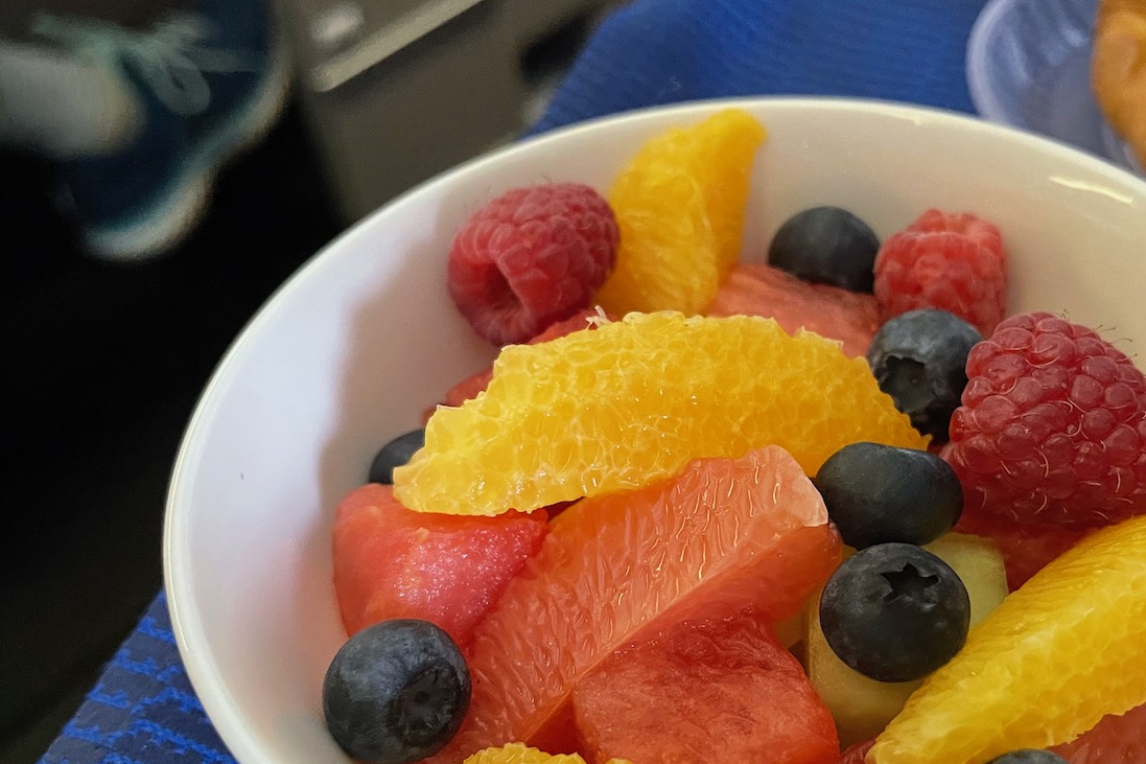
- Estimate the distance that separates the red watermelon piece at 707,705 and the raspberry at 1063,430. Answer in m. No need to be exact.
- 0.05 m
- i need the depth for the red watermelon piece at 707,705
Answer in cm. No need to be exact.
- 15 cm
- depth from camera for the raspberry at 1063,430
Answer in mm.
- 159 mm
